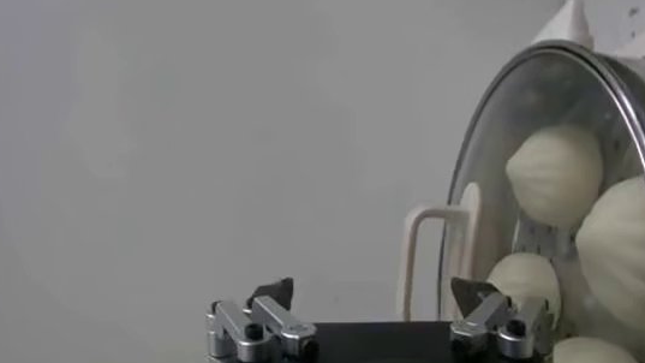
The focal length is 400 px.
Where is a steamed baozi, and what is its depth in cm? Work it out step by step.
Pixel: (555, 165)
Edges: (523, 209), (594, 138)
Apparent span = √((594 − 523)² + (209 − 138)²) = 100 px
Physical span ≈ 7.0 cm
Depth = focal length × physical span / apparent span = 400 × 7.0 / 100 = 28.0 cm
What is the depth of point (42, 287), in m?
0.553
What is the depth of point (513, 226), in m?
0.369
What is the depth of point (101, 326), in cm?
55.4
